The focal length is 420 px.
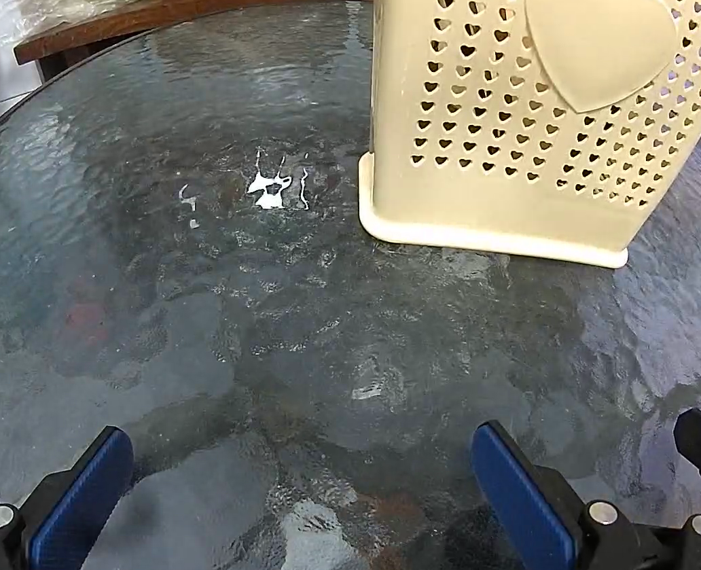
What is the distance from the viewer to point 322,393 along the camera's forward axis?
124mm

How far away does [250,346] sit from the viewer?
5.22 inches

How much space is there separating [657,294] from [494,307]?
0.10 meters

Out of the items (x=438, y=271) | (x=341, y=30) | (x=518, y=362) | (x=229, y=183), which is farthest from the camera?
(x=341, y=30)

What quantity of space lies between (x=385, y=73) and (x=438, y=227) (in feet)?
0.22

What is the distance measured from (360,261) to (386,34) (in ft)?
0.28

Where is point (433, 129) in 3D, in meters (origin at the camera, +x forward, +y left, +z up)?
(0.128, -0.028, 0.051)

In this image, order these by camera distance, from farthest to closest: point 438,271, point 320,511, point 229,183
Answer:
point 229,183 → point 438,271 → point 320,511

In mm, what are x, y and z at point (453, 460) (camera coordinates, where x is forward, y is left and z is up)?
(113, -32, -51)

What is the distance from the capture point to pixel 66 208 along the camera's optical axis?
0.17m

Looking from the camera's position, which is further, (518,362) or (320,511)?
(518,362)

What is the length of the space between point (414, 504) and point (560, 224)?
122 millimetres

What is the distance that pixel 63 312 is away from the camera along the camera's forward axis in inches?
5.26

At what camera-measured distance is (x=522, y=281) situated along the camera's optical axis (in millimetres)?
160

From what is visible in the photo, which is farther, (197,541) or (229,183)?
(229,183)

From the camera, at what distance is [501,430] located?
10.0 centimetres

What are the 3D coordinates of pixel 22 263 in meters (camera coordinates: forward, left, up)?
(0.148, 0.149, 0.012)

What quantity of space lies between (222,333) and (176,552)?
0.239ft

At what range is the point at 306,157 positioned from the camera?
8.00 inches

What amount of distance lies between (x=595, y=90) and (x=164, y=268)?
168 mm

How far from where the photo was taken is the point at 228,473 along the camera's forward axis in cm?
10.5

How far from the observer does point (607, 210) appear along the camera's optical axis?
0.15m

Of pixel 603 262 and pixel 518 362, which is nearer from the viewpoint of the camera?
pixel 518 362
